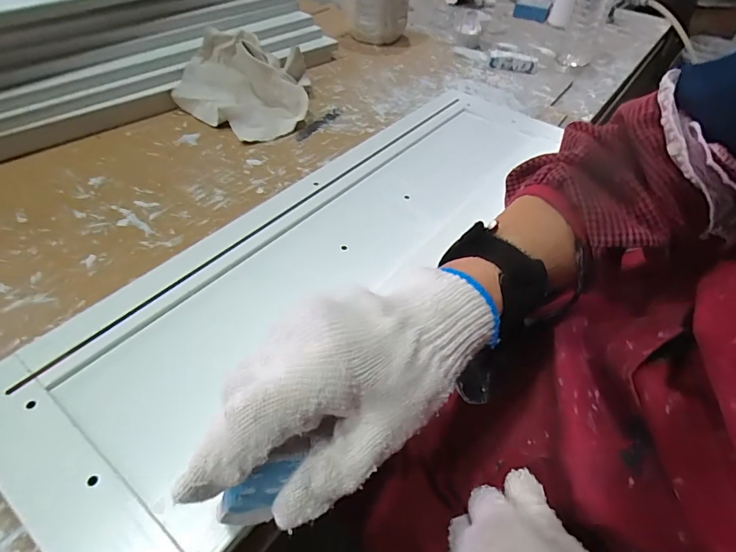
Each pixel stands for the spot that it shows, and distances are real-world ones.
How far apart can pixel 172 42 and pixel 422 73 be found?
0.350 meters

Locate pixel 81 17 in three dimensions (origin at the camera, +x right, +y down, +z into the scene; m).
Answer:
(-0.302, -0.272, 0.435)

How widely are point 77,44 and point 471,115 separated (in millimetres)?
449

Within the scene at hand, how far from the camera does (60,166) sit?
1.319 feet

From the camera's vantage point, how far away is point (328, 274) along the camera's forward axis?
32.8 cm

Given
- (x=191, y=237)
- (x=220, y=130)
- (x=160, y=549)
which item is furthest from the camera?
(x=220, y=130)

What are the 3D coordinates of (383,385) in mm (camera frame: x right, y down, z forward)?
(6, 43, 162)

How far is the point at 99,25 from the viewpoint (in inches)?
17.71

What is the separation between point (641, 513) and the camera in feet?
0.753

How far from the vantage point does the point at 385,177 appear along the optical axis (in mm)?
418

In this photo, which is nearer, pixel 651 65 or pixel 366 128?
pixel 366 128

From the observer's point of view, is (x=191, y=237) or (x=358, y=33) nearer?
(x=191, y=237)

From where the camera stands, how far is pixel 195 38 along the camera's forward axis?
0.533 m

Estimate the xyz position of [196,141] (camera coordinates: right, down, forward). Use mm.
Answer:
(-188, -147, 452)

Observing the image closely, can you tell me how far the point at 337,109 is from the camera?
1.736 feet

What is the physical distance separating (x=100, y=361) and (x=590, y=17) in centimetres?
80.9

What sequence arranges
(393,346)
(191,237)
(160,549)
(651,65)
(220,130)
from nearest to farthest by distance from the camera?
1. (393,346)
2. (160,549)
3. (191,237)
4. (220,130)
5. (651,65)

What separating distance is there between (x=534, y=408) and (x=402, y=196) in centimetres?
21.9

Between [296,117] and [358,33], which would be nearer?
[296,117]

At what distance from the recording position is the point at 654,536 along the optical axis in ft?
0.736

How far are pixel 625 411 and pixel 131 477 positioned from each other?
28.6cm

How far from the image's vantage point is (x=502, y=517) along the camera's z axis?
219 mm

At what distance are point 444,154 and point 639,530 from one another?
372 millimetres
